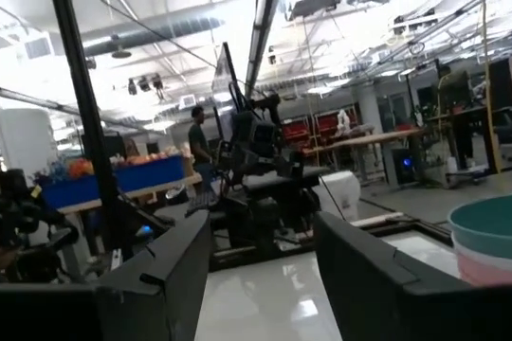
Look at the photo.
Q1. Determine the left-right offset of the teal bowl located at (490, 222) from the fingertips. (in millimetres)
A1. 268 mm to the right, roughly.

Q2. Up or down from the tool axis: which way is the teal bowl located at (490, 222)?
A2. You'd move down.

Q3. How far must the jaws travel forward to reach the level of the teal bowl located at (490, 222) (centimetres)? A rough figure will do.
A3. Roughly 19 cm ahead of the tips.

